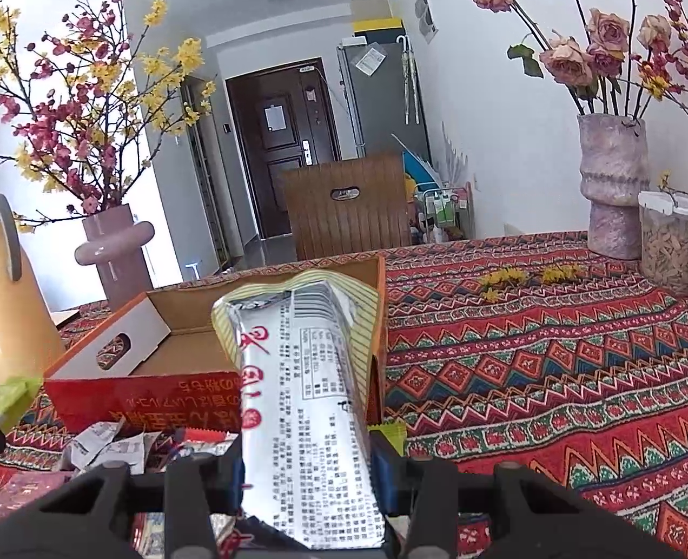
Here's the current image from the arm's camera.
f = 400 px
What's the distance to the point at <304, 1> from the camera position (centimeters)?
Around 347.5 centimeters.
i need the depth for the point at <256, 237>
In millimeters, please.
It's roughly 4847 millimeters from the lens.
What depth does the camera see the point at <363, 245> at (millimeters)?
1296 millimeters.
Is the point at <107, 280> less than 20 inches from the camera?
No
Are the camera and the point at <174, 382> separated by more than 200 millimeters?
Yes
